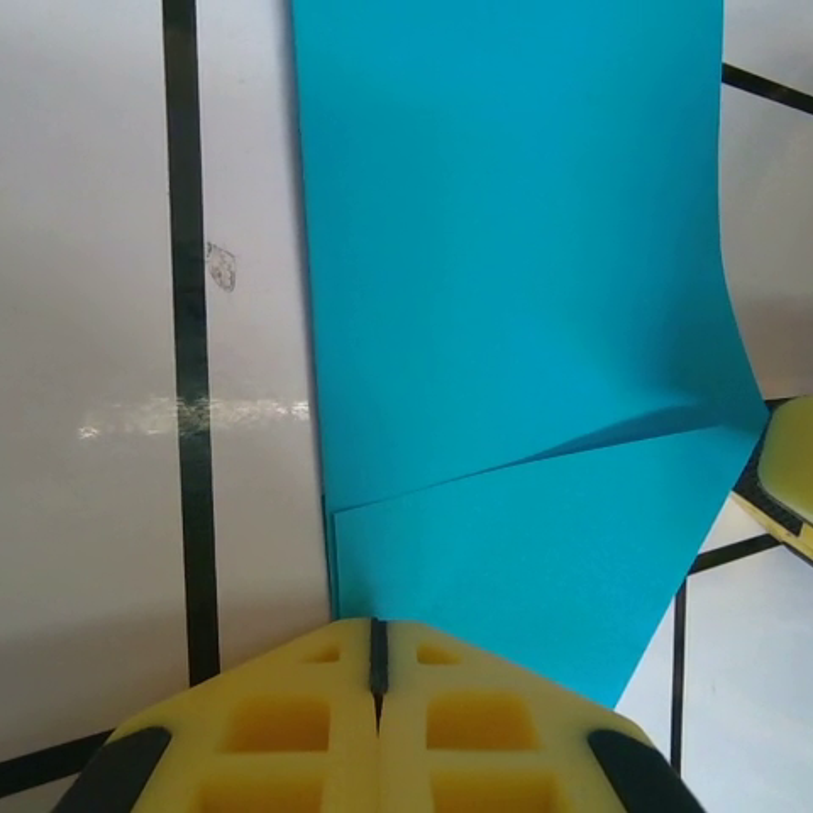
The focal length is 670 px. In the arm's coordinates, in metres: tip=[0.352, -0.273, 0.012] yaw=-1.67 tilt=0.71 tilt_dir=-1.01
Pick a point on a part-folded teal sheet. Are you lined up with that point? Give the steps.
Part-folded teal sheet: pixel (539, 405)
Spot straight below the gripper: (368, 647)
Error right in the image: about 0.033 m
Error up in the image: about 0.034 m
Image right, in the arm's axes = (cos(yaw), sin(yaw)) = (cos(-1.67), sin(-1.67)) = (-0.099, -0.995)
Image up, in the arm's axes = (-sin(yaw), cos(yaw)) = (0.995, -0.099)
Move = error right * image right + error up * image up = 0.033 * (-0.099, -0.995) + 0.034 * (0.995, -0.099) = (0.031, -0.036) m
Goal = tip + move = (0.352, -0.273) + (0.031, -0.036) = (0.383, -0.309) m
Distance to move = sqrt(0.031^2 + (-0.036)^2) = 0.048 m
Lined up (within 0.02 m)? 0.048 >= 0.02, so no
